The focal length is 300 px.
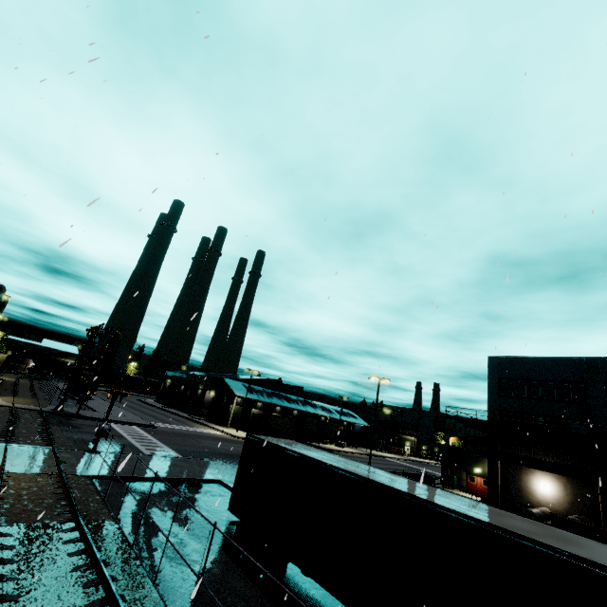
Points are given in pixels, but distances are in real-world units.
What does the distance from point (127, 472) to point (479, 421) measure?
1170 inches

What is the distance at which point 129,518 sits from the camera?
37.5ft

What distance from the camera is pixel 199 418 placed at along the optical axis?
180 feet

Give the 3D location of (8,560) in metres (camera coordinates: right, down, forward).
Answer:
(-7.23, 6.28, 7.43)

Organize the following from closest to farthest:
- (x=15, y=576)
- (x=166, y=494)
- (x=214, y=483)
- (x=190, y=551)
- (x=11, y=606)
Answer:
(x=11, y=606), (x=15, y=576), (x=190, y=551), (x=166, y=494), (x=214, y=483)

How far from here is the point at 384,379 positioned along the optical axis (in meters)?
31.9

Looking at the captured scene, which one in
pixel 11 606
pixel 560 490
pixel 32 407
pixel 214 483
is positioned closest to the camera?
pixel 11 606

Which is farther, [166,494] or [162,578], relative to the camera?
[166,494]

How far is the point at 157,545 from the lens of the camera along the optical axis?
9953 mm

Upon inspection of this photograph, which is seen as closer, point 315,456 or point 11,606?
point 11,606

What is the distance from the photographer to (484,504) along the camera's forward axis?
8.25 m

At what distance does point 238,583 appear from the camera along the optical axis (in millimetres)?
9438

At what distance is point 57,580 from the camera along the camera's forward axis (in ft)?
23.4

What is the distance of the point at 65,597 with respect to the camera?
673 centimetres

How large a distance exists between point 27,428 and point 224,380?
34.9 meters

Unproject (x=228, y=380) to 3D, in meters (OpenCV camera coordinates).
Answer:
(-14.01, 14.36, 56.38)

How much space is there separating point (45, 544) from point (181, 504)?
7.25 m

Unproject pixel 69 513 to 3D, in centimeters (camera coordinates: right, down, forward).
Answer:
(-802, 720, 1041)

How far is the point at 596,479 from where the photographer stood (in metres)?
24.0

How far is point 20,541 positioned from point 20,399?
32814mm

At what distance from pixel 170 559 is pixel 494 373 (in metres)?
34.1

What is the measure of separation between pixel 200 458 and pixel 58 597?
17818 millimetres

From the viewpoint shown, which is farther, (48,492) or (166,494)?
(166,494)
